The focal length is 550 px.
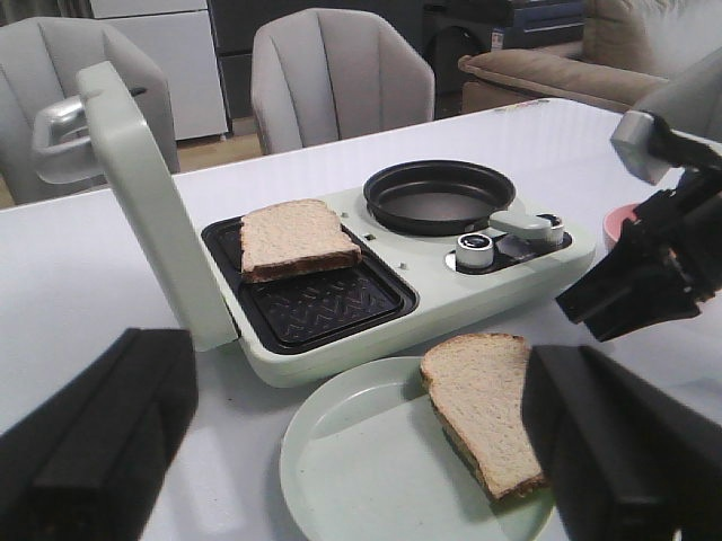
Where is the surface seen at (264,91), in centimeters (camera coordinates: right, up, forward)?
(-22.9, 36.2, 130.5)

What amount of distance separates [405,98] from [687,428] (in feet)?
4.656

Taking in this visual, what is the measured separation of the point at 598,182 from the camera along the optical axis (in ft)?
2.601

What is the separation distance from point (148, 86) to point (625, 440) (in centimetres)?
169.6

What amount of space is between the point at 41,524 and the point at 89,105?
1.131ft

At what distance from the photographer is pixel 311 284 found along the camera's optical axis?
0.495 meters

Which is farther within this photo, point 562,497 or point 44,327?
point 44,327

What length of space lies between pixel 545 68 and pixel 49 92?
4.707 ft

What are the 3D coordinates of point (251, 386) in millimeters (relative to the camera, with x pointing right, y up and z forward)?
(-92, -117, 460)

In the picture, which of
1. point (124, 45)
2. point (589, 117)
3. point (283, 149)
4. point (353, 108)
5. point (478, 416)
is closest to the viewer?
point (478, 416)

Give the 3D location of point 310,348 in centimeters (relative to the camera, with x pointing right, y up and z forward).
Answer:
(-3.8, -7.7, 41.2)

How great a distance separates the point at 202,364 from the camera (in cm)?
48.5

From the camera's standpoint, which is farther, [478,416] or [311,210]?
[311,210]

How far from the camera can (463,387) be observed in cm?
40.8

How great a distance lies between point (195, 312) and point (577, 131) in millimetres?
834

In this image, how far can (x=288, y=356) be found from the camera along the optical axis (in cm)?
40.5

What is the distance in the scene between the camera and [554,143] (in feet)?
3.075

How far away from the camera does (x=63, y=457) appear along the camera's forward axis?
71 mm

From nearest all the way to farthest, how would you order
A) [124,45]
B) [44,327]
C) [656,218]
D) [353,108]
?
[656,218] < [44,327] < [353,108] < [124,45]

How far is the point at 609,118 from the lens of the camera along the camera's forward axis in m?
1.036

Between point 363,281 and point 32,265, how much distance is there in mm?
428

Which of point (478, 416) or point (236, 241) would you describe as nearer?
point (478, 416)

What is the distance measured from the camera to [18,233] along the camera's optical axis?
736 mm
